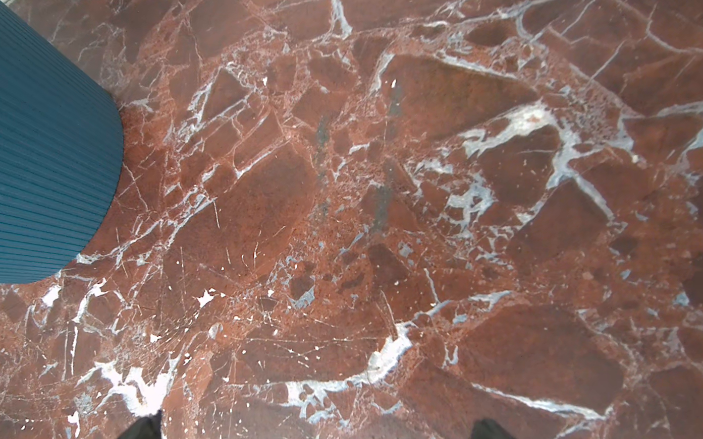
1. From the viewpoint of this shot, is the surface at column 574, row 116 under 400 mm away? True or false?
true
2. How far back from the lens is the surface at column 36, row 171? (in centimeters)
21.2 cm
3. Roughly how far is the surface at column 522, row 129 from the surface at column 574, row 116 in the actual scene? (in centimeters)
2.7 cm
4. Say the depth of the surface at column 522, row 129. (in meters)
0.220 m
